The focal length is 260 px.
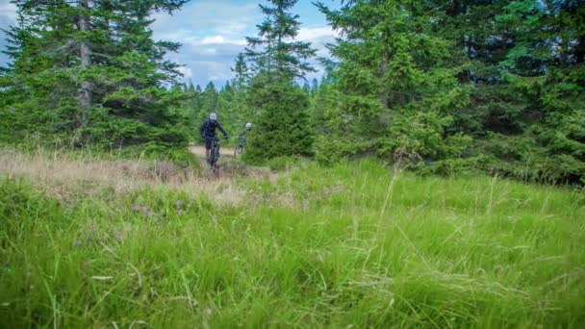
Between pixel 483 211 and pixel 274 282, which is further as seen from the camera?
pixel 483 211

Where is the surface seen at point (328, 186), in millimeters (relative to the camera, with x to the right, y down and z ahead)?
(745, 447, 5387)

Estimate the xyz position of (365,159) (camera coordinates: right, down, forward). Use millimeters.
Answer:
(2018, -147, 7250)

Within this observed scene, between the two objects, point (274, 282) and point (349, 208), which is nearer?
point (274, 282)

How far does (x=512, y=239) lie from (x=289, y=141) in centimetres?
1122

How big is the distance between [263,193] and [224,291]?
281 centimetres

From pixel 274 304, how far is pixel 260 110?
58.7 feet

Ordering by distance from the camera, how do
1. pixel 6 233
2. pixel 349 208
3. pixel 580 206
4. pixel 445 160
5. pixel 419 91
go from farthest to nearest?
pixel 419 91
pixel 445 160
pixel 580 206
pixel 349 208
pixel 6 233

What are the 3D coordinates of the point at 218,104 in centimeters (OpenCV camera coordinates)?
(-1578, -1289, 5594)

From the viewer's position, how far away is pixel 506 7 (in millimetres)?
9125

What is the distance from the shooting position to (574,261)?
2.19m

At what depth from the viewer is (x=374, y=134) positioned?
8180 millimetres

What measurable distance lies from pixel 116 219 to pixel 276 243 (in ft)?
5.72

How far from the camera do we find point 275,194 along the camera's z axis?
14.6 ft

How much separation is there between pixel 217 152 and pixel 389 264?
988 centimetres

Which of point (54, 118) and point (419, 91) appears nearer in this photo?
point (419, 91)

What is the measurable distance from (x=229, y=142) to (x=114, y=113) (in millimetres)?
20420

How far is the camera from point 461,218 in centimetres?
319

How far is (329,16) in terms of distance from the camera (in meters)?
11.1

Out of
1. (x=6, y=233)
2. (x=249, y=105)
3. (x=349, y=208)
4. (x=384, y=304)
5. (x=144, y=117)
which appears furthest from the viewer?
(x=249, y=105)

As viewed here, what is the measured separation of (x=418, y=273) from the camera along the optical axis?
1774 millimetres

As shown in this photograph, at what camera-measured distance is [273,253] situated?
2.12m

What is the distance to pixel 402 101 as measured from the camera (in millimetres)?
8391
